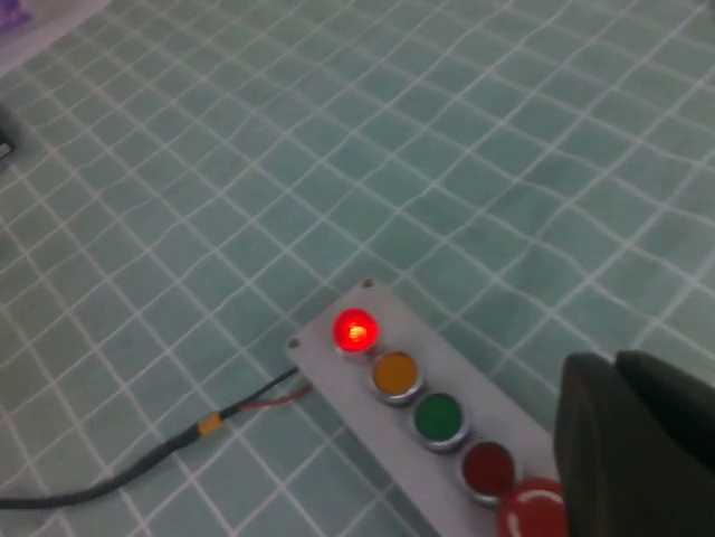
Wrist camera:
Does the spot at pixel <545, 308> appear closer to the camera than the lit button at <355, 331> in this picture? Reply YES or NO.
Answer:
NO.
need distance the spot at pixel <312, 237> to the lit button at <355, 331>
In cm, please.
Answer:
They're about 17.2 centimeters apart.
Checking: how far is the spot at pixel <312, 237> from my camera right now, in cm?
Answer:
Somewhere near 53.9 centimeters.
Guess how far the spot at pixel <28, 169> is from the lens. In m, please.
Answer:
Depth: 0.688 meters.
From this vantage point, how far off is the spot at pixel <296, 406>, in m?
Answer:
The camera is 0.455 meters from the spot at pixel <296, 406>.
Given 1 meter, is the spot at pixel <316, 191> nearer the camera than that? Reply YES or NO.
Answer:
YES.
